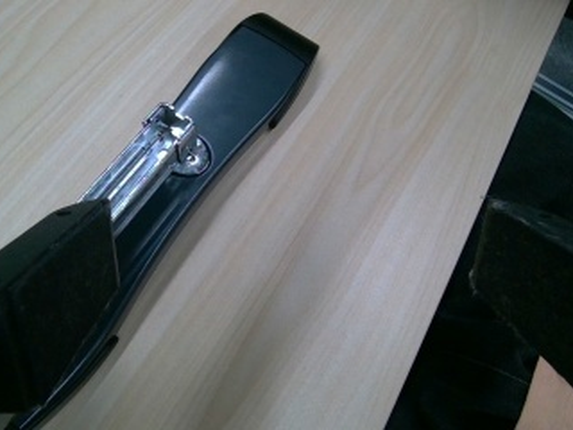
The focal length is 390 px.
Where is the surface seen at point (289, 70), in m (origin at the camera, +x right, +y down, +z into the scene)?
(0.001, -0.078, 0.210)

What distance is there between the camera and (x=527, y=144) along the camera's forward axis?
284 millimetres

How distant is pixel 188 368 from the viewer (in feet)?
0.56

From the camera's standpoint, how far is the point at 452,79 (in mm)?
249

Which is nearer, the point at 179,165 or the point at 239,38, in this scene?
the point at 179,165

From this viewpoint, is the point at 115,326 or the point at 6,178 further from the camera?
the point at 6,178

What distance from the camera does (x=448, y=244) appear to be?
21.1 cm

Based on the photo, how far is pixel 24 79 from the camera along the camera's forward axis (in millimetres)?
201

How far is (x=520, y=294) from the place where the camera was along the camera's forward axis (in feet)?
0.28

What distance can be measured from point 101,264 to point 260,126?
0.13 meters

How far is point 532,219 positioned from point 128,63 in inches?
8.32

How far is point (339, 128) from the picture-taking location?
0.22m

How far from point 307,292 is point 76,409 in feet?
0.37

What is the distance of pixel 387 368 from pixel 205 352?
8.5cm

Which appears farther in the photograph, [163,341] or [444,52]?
[444,52]

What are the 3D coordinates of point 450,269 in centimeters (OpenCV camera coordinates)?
(8.5, 2.8, 20.6)

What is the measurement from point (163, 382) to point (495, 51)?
28.1cm

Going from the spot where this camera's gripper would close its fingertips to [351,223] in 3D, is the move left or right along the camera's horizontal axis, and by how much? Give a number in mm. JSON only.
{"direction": "right", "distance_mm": 29}

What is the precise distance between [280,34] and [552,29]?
202 millimetres

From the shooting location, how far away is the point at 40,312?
0.06 metres

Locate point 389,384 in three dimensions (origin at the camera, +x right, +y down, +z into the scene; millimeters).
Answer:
(48, 79, 182)

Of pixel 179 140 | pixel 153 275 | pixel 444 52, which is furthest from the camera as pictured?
pixel 444 52

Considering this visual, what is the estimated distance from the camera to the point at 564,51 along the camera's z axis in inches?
42.98

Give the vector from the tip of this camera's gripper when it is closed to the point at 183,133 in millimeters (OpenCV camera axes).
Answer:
(-47, -35, 46)

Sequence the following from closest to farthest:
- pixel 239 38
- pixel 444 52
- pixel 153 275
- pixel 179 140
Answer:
pixel 179 140 → pixel 153 275 → pixel 239 38 → pixel 444 52

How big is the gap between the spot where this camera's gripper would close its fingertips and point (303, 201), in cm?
9.3

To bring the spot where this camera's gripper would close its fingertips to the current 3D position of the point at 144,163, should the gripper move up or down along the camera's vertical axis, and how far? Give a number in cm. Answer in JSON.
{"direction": "up", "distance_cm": 2.3}
